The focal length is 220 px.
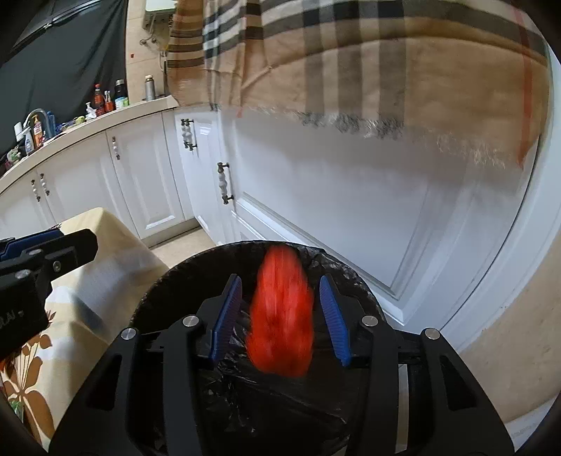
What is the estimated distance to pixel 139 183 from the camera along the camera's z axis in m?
0.89

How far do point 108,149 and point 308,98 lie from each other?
3.283ft

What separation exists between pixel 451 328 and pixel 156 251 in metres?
1.29

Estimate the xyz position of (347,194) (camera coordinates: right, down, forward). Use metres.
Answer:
(0.084, -0.041, 0.264)

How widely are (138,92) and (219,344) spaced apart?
1.64 meters

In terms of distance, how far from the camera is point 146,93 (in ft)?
3.32

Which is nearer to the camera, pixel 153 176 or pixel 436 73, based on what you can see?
pixel 436 73

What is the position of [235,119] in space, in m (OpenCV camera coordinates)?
(-0.097, -0.227, 0.412)

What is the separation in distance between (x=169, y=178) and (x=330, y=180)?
98.0cm

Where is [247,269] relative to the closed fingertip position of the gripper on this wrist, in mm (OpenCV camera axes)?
(-48, 23, 165)

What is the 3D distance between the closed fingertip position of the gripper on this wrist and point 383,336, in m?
0.07

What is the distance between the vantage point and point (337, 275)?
24.6cm

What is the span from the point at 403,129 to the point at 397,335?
14.9cm

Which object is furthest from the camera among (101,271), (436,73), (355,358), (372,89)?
(101,271)

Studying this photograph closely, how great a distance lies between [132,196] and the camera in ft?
2.96

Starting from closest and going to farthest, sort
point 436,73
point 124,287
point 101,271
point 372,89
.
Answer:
point 436,73 → point 372,89 → point 101,271 → point 124,287

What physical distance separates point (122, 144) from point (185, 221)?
1.906 feet

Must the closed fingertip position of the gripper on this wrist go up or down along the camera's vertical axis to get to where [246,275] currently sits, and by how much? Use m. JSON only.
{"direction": "down", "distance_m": 0.032}

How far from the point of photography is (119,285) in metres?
0.23

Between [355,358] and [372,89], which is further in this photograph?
[372,89]

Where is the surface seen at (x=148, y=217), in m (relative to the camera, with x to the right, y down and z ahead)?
(-0.720, -0.048, 1.012)

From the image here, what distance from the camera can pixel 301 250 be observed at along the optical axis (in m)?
0.27

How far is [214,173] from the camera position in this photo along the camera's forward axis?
625 millimetres

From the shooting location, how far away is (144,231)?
1.03m

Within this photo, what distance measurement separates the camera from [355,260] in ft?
0.97

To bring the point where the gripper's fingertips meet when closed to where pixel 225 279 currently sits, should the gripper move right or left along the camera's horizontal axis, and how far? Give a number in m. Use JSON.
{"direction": "left", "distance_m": 0.077}
